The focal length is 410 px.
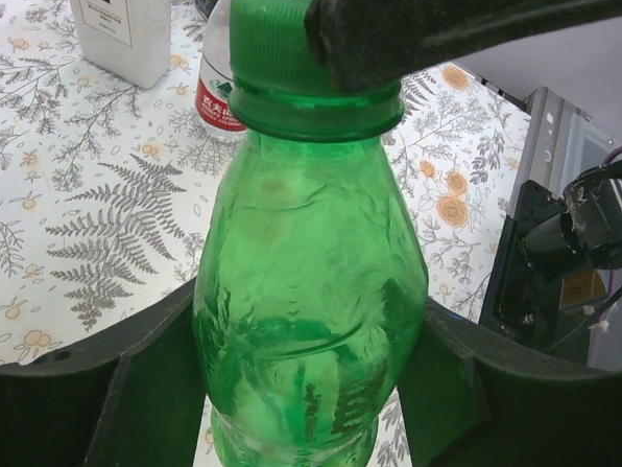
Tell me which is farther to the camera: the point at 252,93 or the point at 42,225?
the point at 42,225

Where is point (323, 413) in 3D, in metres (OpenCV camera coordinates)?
(0.003, 0.041, 0.093)

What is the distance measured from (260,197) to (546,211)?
1.671 feet

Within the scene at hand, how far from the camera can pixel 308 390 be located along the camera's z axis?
0.09 meters

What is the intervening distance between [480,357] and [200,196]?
33.0 centimetres

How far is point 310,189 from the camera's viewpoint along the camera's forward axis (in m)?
0.08

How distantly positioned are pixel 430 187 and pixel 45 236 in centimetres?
37.8

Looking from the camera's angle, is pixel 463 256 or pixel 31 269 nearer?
pixel 31 269

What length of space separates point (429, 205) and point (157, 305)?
0.39m

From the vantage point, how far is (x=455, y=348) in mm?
81

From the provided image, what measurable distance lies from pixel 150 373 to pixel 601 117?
0.73 meters

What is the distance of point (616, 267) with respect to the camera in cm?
35.8

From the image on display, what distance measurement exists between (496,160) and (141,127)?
41.6 cm

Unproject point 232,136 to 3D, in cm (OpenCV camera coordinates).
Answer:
(-7.6, -9.4, 39.4)

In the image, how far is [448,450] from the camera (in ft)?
0.27

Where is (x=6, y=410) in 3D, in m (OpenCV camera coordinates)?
(-0.036, 0.021, 0.048)

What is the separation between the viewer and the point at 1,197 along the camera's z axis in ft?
1.05

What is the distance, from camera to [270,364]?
86 mm

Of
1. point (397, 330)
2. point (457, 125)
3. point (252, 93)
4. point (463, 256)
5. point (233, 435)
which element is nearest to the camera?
point (252, 93)

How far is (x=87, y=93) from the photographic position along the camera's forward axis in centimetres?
38.0

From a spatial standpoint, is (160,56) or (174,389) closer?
(174,389)

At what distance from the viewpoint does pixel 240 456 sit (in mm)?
123

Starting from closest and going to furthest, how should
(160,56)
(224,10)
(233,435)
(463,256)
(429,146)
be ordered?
(233,435)
(224,10)
(160,56)
(463,256)
(429,146)
